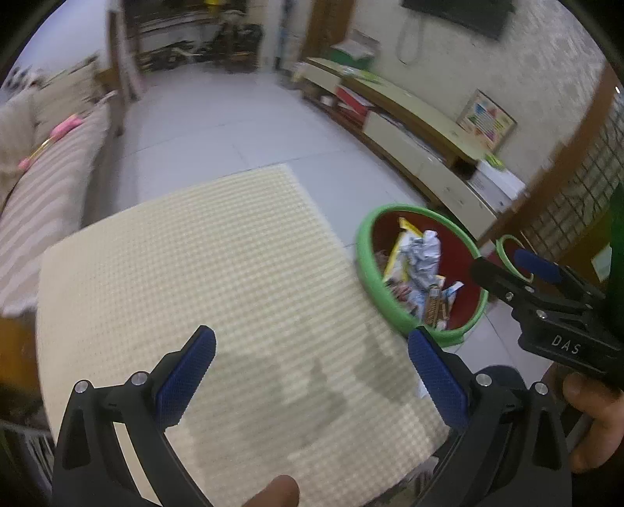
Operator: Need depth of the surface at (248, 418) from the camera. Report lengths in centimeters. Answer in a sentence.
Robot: The surface at (248, 418) sits 21.1cm from the camera.
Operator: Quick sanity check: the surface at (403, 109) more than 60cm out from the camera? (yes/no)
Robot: Yes
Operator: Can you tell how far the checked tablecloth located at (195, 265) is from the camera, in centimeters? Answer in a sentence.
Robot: From the look of it, the checked tablecloth located at (195, 265) is 29.8cm from the camera.
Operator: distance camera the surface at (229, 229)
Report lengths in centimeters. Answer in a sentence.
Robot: The surface at (229, 229) has a depth from the camera of 33.8cm.
